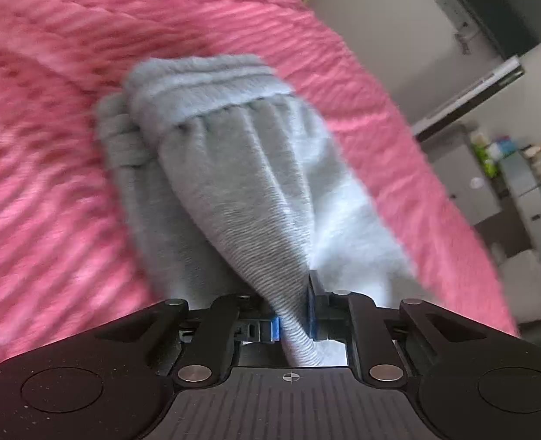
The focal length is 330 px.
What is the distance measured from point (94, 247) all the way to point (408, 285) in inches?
9.91

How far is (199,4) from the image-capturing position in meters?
0.30

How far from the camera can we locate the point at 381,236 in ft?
0.88

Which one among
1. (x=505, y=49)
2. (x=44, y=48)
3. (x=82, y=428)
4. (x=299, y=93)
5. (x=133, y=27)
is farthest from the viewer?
(x=505, y=49)

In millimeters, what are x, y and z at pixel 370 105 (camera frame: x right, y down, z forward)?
(161, -186, 487)

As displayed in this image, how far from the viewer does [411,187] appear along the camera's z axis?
1.502ft

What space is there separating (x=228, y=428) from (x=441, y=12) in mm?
2108

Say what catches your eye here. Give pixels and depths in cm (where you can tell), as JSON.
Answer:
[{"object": "pink ribbed bedspread", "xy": [28, 174]}, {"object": "elastic waistband", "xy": [202, 82], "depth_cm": 16.1}, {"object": "grey sweatpants", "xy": [241, 182]}]

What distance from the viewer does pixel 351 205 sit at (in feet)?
0.82

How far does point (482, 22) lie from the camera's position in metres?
1.28

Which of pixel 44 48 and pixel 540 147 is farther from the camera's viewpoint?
pixel 540 147

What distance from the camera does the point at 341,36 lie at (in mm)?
1788

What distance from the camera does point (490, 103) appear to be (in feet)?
4.84

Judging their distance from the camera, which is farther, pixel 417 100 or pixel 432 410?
pixel 417 100

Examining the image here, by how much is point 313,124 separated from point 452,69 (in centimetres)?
187.4

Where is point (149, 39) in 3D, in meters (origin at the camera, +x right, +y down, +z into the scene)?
(-0.107, -0.152, 0.234)

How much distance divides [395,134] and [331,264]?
1.210 feet

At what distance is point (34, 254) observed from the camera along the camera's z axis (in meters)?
0.12
